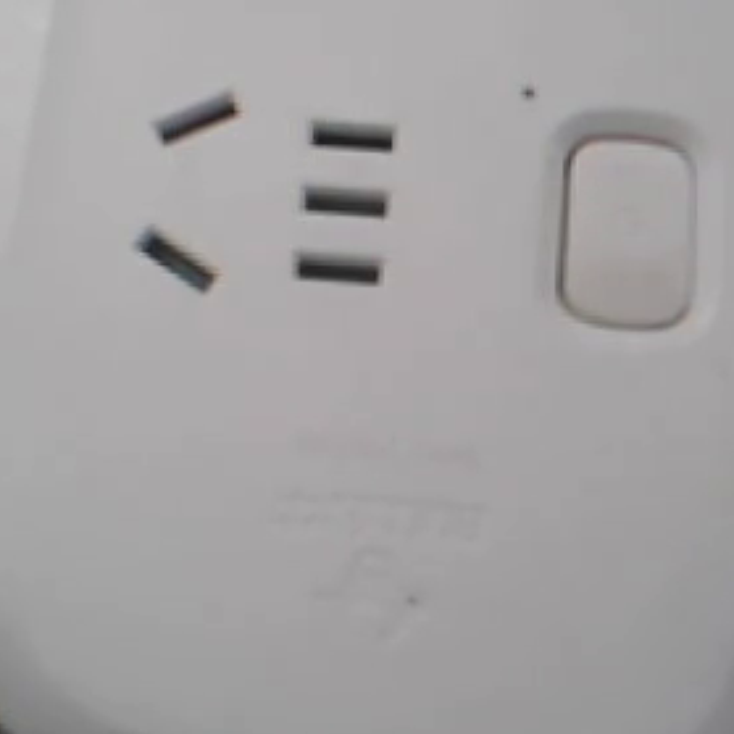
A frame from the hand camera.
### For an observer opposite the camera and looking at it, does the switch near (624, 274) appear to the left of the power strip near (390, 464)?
yes

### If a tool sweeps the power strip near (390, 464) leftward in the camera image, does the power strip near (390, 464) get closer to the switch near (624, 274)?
no

